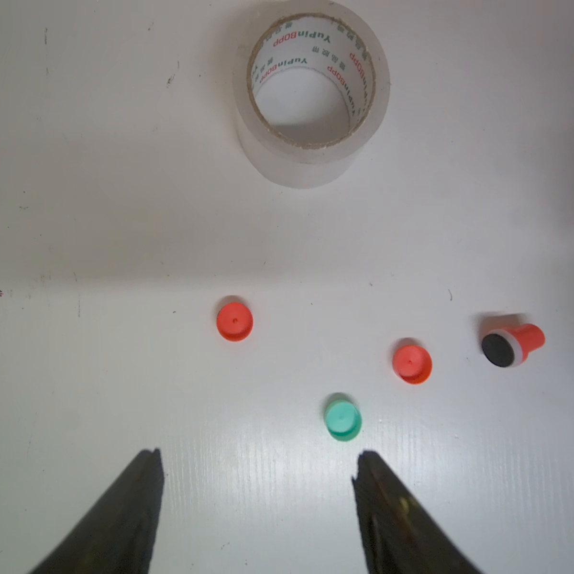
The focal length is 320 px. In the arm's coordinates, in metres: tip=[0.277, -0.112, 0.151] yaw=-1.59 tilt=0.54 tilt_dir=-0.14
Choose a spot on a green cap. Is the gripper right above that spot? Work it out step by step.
Green cap: at (343, 422)
Where the gripper would land: (246, 373)
Error right in the picture ≈ 0.071 m
Error up in the picture ≈ -0.033 m
Picture right, in the arm's axes = (cos(yaw), sin(yaw)) = (cos(-1.59), sin(-1.59)) = (-0.019, -1.000)
Picture up, in the arm's axes = (-sin(yaw), cos(yaw)) = (1.000, -0.019)
Move = error right * picture right + error up * picture up = 0.071 * (-0.019, -1.000) + (-0.033) * (1.000, -0.019) = (-0.034, -0.070) m
New position = tip + move = (0.277, -0.112) + (-0.034, -0.070) = (0.243, -0.182) m
Length of the move = sqrt((-0.034)^2 + (-0.070)^2) = 0.078 m
Lined up (within 0.02 m)? 0.078 >= 0.02, so no
